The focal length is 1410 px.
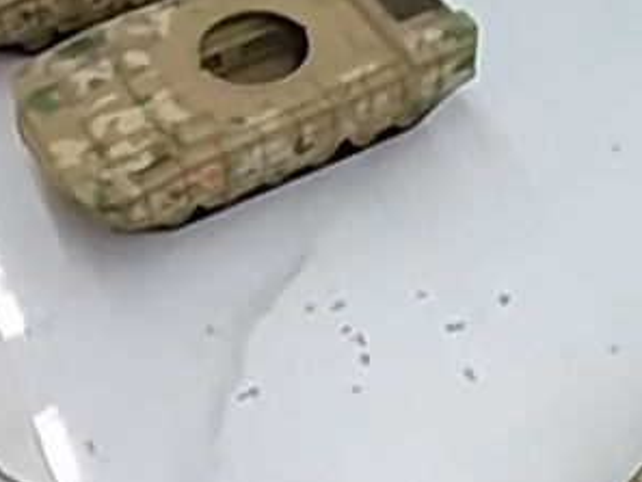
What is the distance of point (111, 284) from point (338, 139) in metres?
0.06

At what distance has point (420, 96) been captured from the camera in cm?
31.6

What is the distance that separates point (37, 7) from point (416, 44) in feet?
0.30

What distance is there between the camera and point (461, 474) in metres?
0.28

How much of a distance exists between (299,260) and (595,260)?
6.5 centimetres

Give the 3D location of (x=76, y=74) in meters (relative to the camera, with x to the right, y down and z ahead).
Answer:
(-0.053, -0.037, 0.316)

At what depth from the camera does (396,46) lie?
31.3 cm

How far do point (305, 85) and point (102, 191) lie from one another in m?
0.05

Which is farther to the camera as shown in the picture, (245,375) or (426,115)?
(426,115)

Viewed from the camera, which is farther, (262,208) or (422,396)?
(262,208)

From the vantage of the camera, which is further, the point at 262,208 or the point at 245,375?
the point at 262,208

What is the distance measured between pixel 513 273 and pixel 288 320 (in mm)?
49

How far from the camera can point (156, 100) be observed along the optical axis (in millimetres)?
305

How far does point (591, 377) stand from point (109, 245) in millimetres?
108

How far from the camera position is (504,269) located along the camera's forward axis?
11.95 inches

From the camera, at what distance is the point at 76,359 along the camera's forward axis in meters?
0.30

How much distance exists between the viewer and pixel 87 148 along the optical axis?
0.30 m

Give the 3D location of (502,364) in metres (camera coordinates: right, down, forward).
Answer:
(0.038, 0.026, 0.292)

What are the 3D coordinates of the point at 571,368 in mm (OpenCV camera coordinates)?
(52, 26, 289)

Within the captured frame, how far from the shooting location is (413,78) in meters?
0.31

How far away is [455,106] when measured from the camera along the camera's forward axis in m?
0.33
